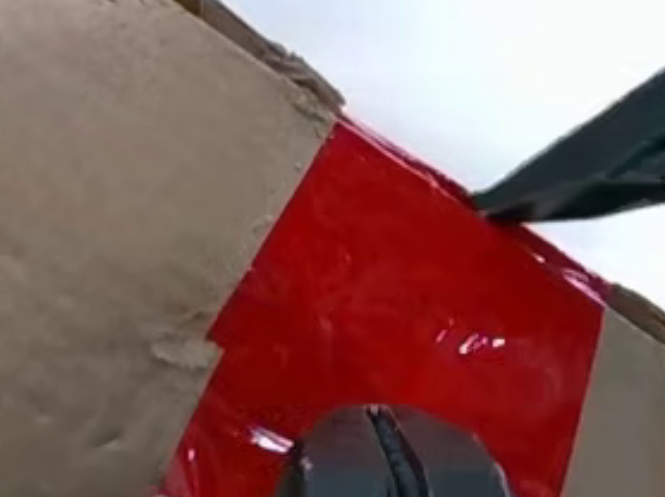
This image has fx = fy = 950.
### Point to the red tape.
column 393, row 318

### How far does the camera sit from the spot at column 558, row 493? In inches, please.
about 4.5 inches

